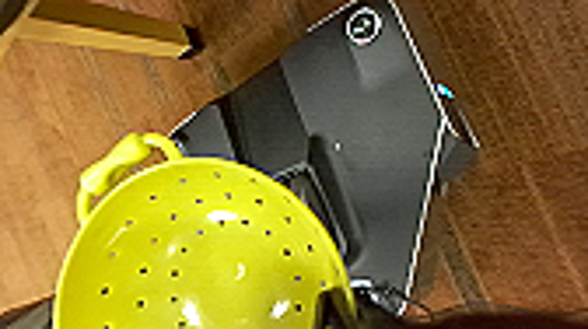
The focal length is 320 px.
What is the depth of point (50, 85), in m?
1.56
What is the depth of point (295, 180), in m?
0.54
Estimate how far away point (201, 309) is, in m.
0.15
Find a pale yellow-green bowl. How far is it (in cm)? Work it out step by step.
Pixel: (201, 253)
Opposite edges: (78, 231), (327, 231)
Span in pixels = 327 − 78 = 249 px
Real span ≈ 10.7 cm
Depth = focal length × real span ÷ span in pixels = 320 × 10.7 ÷ 249 = 13.8 cm
